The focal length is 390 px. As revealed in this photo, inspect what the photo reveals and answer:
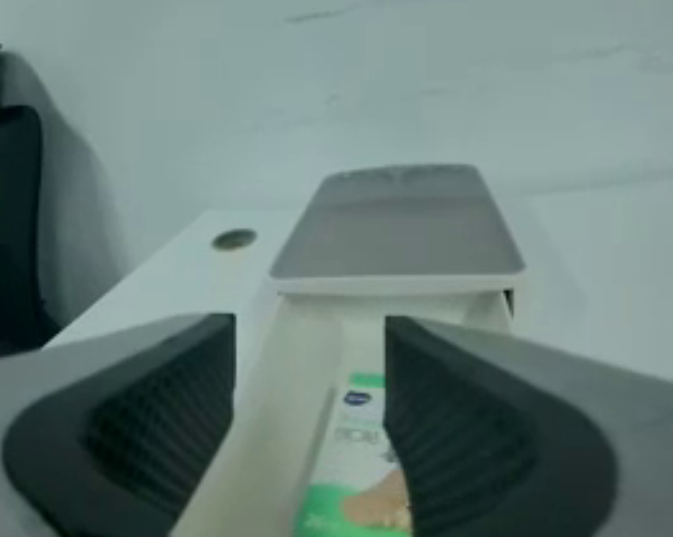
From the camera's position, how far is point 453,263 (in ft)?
1.000

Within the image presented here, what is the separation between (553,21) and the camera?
0.439 metres

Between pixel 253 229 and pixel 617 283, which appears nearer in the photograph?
pixel 617 283

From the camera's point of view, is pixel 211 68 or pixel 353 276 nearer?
pixel 353 276

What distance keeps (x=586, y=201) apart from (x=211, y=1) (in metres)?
0.656

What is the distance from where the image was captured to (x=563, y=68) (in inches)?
18.58

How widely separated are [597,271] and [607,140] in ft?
0.867

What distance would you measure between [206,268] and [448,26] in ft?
1.577

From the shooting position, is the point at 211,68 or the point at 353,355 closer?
the point at 353,355

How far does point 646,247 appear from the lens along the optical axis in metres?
0.401

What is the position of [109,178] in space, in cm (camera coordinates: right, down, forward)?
(-46.4, -15.7, 70.7)

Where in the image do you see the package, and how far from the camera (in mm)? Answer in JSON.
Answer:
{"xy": [358, 474], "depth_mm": 259}

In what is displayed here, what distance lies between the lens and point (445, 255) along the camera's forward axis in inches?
12.46

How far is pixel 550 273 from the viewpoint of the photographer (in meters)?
0.408

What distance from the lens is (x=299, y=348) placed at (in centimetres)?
33.2

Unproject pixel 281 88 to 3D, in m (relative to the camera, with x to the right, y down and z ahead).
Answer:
(-0.086, -0.277, 0.557)

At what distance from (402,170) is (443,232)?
164 mm

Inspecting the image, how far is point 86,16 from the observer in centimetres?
53.0
